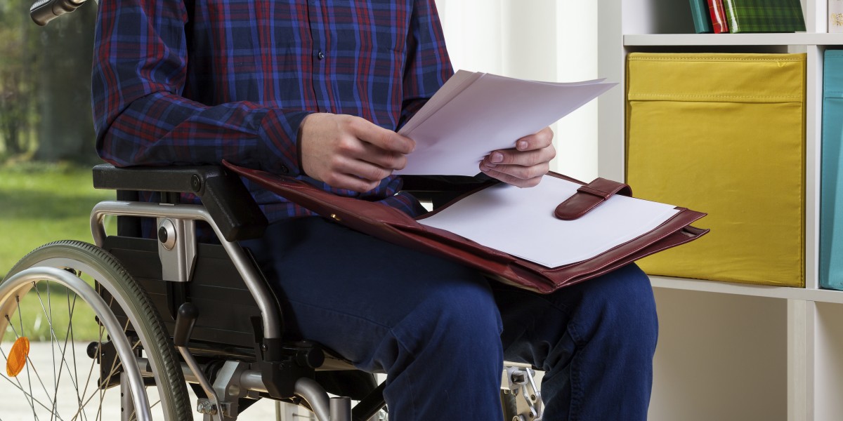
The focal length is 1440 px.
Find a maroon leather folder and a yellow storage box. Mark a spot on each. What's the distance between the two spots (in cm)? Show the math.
Maroon leather folder: pixel (479, 252), depth ≈ 143.2 cm
Yellow storage box: pixel (722, 159), depth ≈ 212.1 cm
Difference across the image ≈ 40.3 cm
Depth difference = 212.1 − 143.2 = 68.9 cm
Straight-line distance = √(difference across the image² + depth difference²) = √(40.3² + 68.9²) = 79.8 cm
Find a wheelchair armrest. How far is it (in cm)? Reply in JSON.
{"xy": [197, 182], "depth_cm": 145.3}
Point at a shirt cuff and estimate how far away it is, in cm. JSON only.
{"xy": [281, 142], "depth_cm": 148.3}
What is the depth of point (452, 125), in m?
1.449
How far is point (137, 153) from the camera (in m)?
1.529
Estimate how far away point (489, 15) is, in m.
2.451
